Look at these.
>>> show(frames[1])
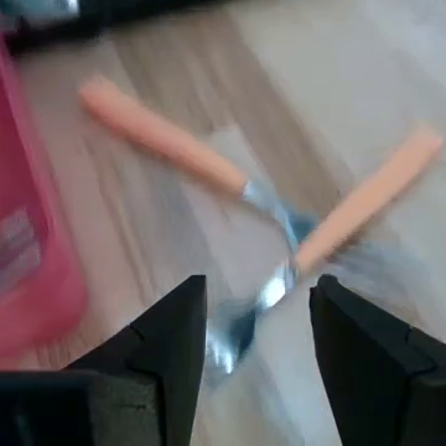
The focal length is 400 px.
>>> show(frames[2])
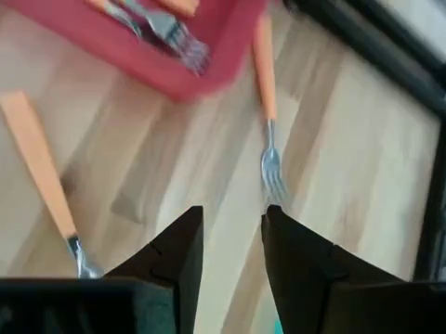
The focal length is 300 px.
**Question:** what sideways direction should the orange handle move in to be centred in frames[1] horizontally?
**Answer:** Right

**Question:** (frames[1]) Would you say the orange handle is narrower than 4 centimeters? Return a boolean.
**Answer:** True

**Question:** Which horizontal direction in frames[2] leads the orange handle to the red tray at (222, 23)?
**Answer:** Right

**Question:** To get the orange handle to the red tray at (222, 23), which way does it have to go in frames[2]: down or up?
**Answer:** Up

